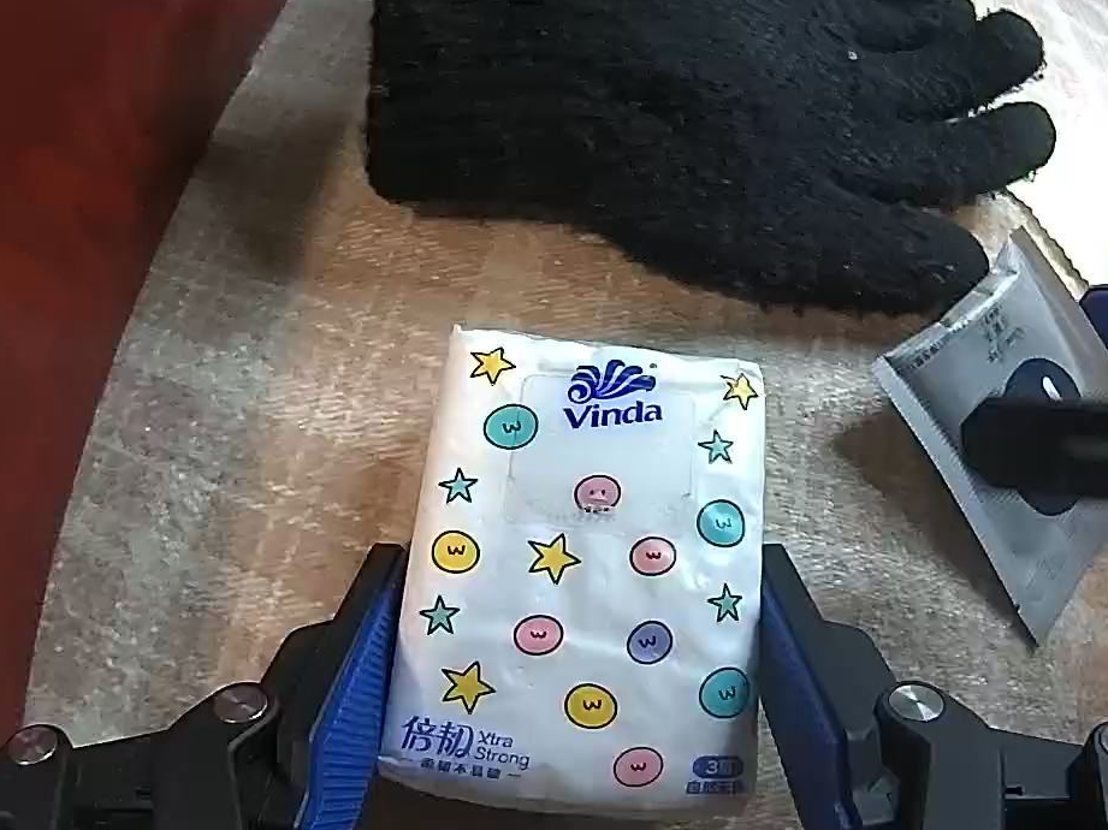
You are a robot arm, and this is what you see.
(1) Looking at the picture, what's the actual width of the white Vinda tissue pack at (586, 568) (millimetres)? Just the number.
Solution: 53
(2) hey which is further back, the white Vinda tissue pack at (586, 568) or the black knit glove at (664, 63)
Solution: black knit glove
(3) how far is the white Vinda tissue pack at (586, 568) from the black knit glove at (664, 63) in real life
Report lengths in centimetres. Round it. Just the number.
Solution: 10
